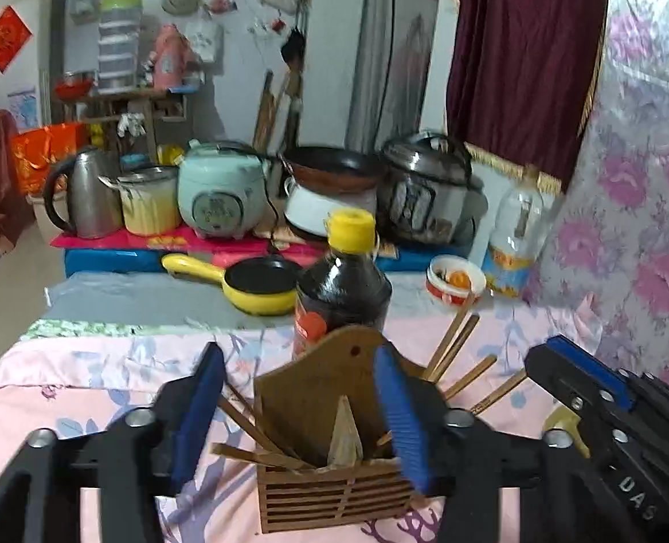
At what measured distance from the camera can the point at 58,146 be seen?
1254mm

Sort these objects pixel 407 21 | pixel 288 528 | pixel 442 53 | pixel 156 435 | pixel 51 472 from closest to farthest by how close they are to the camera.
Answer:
pixel 51 472 < pixel 156 435 < pixel 288 528 < pixel 442 53 < pixel 407 21

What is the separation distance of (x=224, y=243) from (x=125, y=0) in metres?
1.611

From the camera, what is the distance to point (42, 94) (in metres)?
1.311

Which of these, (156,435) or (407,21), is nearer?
(156,435)

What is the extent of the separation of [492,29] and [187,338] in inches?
40.35

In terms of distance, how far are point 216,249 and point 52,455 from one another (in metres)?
0.742

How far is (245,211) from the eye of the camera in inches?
30.02

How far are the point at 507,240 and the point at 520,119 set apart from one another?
317mm

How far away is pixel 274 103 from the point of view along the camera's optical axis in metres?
2.006

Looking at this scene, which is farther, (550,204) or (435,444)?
(550,204)

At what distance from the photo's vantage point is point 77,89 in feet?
4.178

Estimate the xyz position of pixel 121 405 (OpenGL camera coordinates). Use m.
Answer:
(-0.254, -0.167, -0.349)

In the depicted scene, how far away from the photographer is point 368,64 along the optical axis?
183.8 cm

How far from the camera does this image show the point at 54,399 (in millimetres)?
324

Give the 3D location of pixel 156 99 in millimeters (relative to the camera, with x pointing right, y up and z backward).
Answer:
(-945, 930, -1563)

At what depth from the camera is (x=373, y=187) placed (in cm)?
80.3

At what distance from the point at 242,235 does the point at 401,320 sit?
0.432 meters

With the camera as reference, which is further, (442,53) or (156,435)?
(442,53)

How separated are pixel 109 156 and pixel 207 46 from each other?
1.392 m

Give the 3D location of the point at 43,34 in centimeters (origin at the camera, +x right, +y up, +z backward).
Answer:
(-162.2, 136.1, -112.9)

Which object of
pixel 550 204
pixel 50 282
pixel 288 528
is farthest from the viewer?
pixel 50 282

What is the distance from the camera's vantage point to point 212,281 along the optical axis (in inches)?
25.88
